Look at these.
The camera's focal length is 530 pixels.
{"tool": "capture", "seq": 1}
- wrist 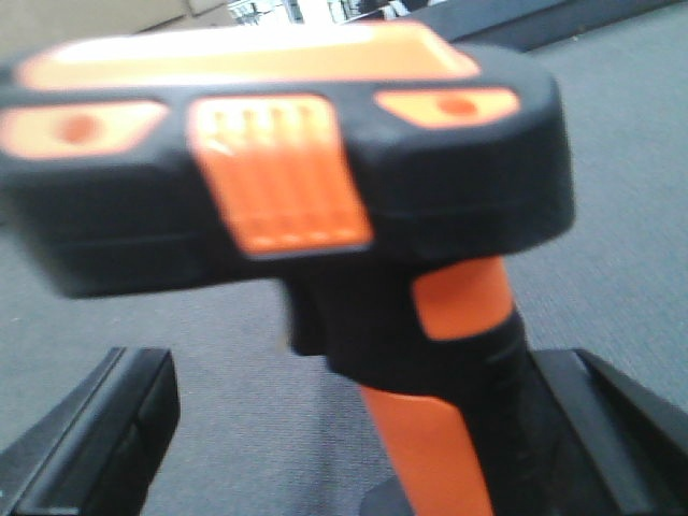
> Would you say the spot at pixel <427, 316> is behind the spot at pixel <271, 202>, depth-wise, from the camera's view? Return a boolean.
true
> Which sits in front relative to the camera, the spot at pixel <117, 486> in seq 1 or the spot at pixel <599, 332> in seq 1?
the spot at pixel <117, 486> in seq 1
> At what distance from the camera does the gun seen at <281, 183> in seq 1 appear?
6.0 cm
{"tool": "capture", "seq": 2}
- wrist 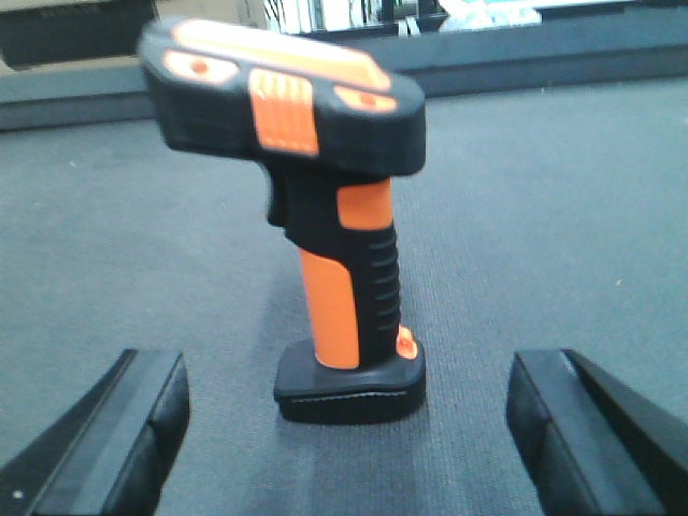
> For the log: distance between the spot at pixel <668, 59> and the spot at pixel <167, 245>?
67.2 cm
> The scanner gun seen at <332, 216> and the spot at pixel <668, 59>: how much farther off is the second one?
48.3 cm
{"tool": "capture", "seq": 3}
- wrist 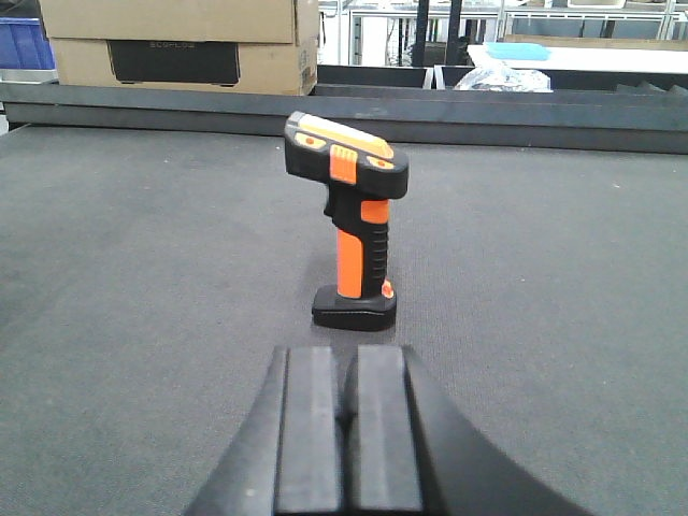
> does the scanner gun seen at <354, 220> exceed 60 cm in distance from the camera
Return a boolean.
false
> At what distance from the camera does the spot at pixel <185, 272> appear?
57.1 cm
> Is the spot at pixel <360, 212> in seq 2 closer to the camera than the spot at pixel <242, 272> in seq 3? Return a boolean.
true
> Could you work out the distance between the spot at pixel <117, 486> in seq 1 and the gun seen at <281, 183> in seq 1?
5.3 cm
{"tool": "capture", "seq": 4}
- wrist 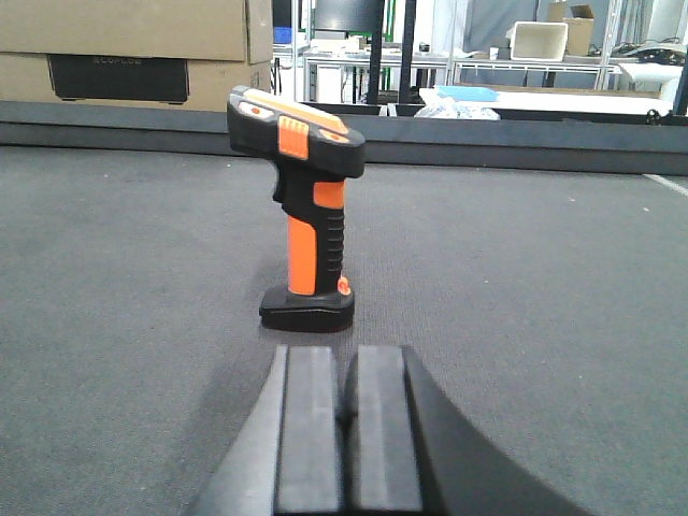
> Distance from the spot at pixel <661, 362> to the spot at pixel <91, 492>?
39.3 cm
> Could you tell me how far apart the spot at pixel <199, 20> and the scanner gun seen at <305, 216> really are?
65.8 cm
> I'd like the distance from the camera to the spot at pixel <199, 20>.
91.3 cm
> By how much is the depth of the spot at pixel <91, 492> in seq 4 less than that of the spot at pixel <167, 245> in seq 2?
16.5 cm
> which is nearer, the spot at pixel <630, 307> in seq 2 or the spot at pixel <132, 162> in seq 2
the spot at pixel <630, 307> in seq 2
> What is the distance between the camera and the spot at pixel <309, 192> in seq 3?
76.9 cm
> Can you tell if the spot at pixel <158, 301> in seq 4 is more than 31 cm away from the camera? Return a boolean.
true
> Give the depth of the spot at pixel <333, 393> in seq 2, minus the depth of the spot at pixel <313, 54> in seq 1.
18.8 cm
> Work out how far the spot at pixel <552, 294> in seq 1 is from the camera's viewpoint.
27.5 cm
